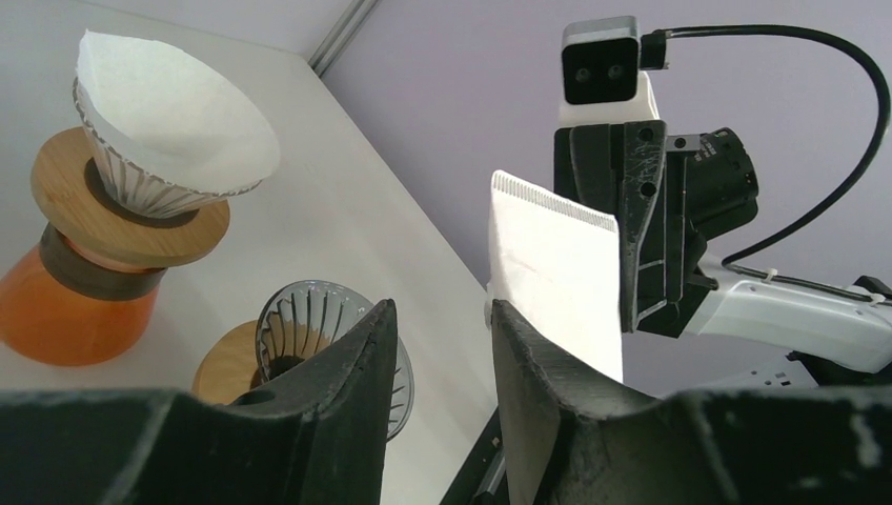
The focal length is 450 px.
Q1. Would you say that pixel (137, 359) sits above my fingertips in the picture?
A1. no

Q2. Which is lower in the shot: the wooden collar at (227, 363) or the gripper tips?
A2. the wooden collar at (227, 363)

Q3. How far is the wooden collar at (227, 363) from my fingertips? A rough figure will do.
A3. around 19 cm

